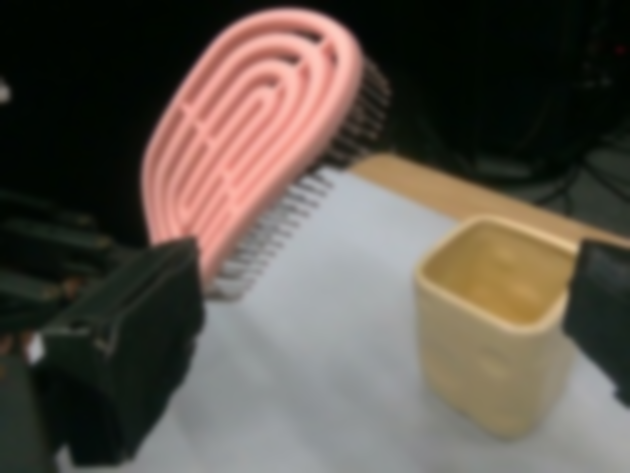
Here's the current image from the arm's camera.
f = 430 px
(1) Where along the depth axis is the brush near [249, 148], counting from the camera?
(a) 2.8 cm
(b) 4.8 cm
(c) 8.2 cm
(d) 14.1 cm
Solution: d
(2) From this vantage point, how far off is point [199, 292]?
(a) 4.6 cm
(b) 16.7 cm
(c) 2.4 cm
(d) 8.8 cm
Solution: d
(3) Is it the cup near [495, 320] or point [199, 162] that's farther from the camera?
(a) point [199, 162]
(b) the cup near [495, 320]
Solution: b
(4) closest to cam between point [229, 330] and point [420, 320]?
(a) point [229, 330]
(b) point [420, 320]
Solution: b
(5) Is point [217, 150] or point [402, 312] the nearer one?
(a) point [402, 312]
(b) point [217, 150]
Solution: b
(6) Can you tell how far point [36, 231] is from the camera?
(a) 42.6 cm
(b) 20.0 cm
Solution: b
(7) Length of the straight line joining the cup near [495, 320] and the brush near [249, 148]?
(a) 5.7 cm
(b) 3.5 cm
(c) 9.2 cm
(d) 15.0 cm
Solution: d
